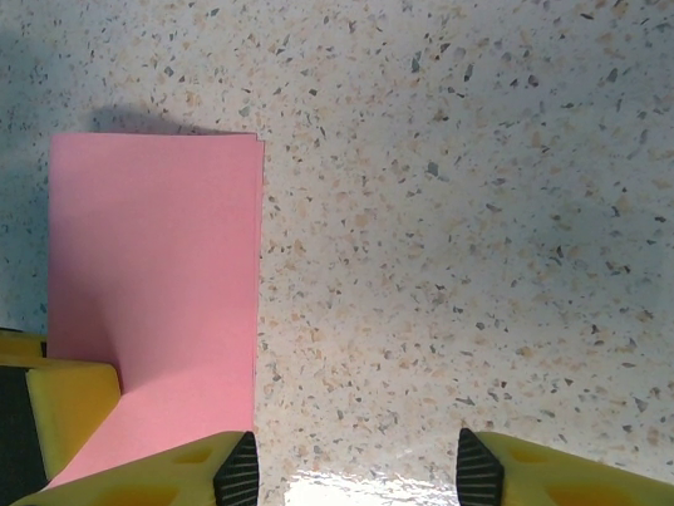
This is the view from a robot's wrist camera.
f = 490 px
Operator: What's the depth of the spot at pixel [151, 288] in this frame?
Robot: roughly 18.4 cm
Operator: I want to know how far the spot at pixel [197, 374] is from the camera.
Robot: roughly 17.9 cm
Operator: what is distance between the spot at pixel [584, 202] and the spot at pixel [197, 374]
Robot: roughly 14.0 cm
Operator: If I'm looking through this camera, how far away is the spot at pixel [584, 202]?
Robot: roughly 12.6 cm
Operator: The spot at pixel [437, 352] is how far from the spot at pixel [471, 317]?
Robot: roughly 1.5 cm
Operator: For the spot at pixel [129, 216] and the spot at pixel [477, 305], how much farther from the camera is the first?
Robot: roughly 4.9 cm
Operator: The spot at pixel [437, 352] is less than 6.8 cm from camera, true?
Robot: no
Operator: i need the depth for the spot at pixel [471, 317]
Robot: roughly 14.0 cm
